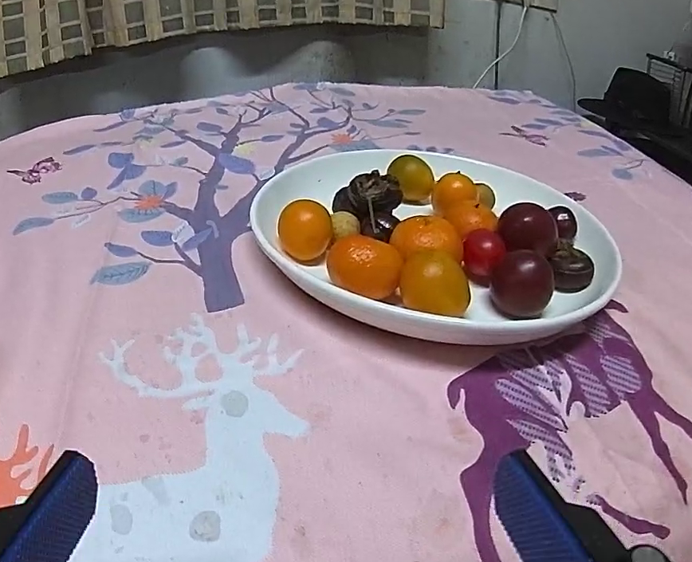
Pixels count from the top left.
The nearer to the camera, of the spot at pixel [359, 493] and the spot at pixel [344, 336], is the spot at pixel [359, 493].
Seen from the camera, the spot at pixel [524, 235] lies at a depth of 29.2 centimeters.
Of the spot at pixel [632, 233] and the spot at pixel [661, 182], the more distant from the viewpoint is the spot at pixel [661, 182].
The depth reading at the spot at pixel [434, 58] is 118.1 centimeters.
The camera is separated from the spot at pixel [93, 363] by 23.8 centimeters.
